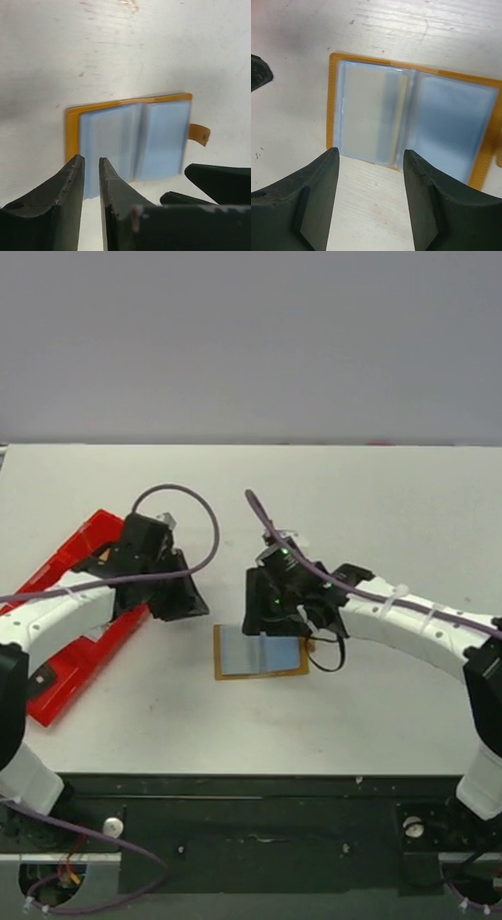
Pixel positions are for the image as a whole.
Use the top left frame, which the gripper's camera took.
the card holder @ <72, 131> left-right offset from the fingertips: Left: 2.0 centimeters
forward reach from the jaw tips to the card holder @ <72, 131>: 5.8 centimeters
